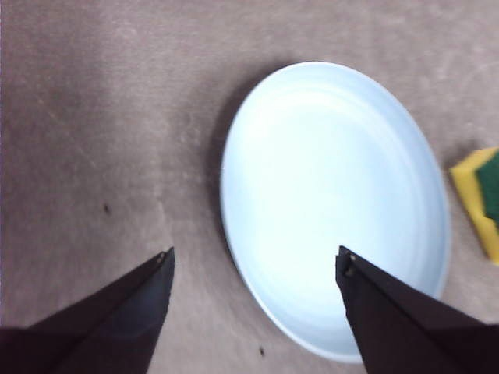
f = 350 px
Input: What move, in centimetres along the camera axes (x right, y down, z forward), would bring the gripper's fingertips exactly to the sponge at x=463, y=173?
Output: 20.0, -4.1, 21.0
